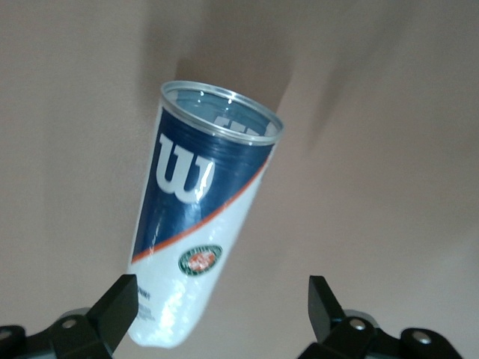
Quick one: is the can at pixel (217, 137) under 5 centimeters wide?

no

